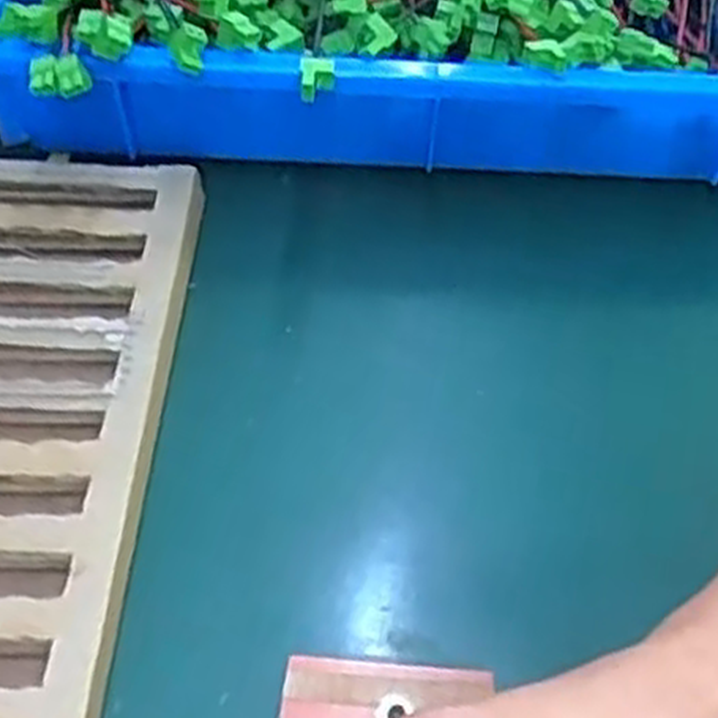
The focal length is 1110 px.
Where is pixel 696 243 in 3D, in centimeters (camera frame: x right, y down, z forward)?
(16.8, -5.7, 53.8)

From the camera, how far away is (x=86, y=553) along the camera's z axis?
1.318ft

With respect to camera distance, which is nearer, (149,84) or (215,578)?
(215,578)

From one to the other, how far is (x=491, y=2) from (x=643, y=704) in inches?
12.47

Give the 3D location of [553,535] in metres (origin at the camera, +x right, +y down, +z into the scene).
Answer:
(0.080, 0.072, 0.457)

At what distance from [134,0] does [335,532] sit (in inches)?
10.20

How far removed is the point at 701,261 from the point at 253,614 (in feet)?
0.909

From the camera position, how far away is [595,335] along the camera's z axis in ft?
1.689

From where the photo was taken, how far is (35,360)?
46.5 cm

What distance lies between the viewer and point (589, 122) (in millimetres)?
503

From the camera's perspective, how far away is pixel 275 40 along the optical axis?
19.73 inches

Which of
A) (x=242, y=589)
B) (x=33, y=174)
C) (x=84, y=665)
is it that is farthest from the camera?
(x=33, y=174)

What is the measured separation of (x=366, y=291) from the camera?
50.7cm

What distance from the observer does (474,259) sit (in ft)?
1.713

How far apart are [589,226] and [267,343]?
0.563 feet

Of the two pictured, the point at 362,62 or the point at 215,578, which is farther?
the point at 362,62

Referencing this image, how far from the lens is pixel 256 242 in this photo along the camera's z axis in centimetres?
52.1

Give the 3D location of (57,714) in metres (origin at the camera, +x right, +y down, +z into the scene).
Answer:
(-0.095, 0.111, 0.370)

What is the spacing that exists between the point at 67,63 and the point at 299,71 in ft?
0.318

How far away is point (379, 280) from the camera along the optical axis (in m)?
0.512

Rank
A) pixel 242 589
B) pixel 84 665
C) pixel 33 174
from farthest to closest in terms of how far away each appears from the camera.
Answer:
pixel 33 174 > pixel 242 589 > pixel 84 665

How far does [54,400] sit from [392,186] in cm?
19.3

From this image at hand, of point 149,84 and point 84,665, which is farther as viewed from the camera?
point 149,84
